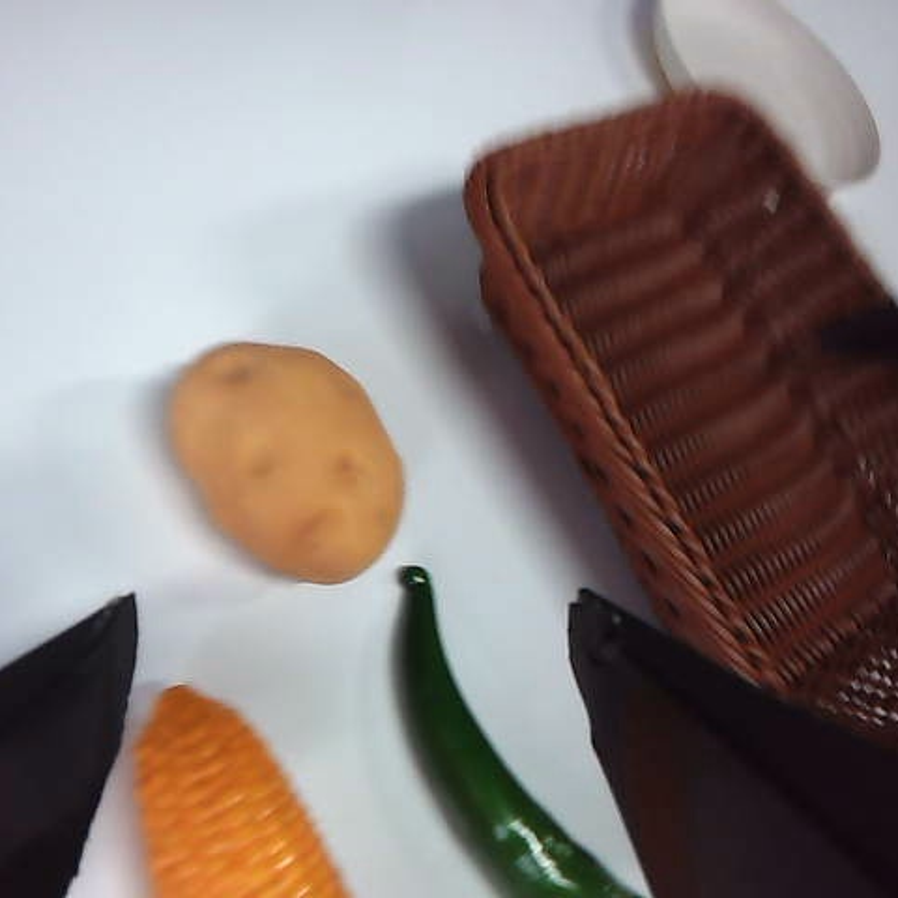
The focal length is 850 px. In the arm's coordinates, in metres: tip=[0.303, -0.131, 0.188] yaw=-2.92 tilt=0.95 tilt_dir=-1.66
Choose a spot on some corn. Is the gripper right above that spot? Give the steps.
Corn: pixel (231, 803)
Where the gripper would land: (184, 760)
Offset right in the picture ≈ 0.013 m
Offset up in the picture ≈ -0.011 m
Picture right, in the arm's axes = (cos(yaw), sin(yaw)) = (cos(-2.92), sin(-2.92)) = (-0.976, -0.220)
Picture up, in the arm's axes = (-sin(yaw), cos(yaw)) = (0.220, -0.976)
Move = offset right · picture right + offset up · picture up = 0.013 · (-0.976, -0.220) + (-0.011) · (0.220, -0.976) = (-0.015, 0.008) m
Target = tip + move = (0.303, -0.131) + (-0.015, 0.008) = (0.288, -0.123) m
Distance to move = √((-0.015)² + 0.008²) = 0.017 m
Lined up (within 0.02 m)? 0.017 < 0.02, so yes
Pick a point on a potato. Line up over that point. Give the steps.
Potato: pixel (287, 459)
Where the gripper would land: (184, 760)
Offset right in the picture ≈ 0.018 m
Offset up in the picture ≈ 0.085 m
Picture right, in the arm's axes = (cos(yaw), sin(yaw)) = (cos(-2.92), sin(-2.92)) = (-0.976, -0.220)
Picture up, in the arm's axes = (-sin(yaw), cos(yaw)) = (0.220, -0.976)
Move = offset right · picture right + offset up · picture up = 0.018 · (-0.976, -0.220) + 0.085 · (0.220, -0.976) = (0.001, -0.087) m
Target = tip + move = (0.303, -0.131) + (0.001, -0.087) = (0.304, -0.218) m
Distance to move = √(0.001² + (-0.087)²) = 0.087 m
Lined up before moving (within 0.02 m)? 0.087 ≥ 0.02, so no
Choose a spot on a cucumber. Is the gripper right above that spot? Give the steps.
Cucumber: pixel (474, 767)
Where the gripper would land: (184, 760)
Offset right in the picture ≈ 0.102 m
Offset up in the picture ≈ 0.008 m
Picture right, in the arm's axes = (cos(yaw), sin(yaw)) = (cos(-2.92), sin(-2.92)) = (-0.976, -0.220)
Picture up, in the arm's axes = (-sin(yaw), cos(yaw)) = (0.220, -0.976)
Move = offset right · picture right + offset up · picture up = 0.102 · (-0.976, -0.220) + 0.008 · (0.220, -0.976) = (-0.098, -0.030) m
Target = tip + move = (0.303, -0.131) + (-0.098, -0.030) = (0.205, -0.161) m
Distance to move = √((-0.098)² + (-0.030)²) = 0.102 m
Lined up (within 0.02 m)? 0.102 ≥ 0.02, so no
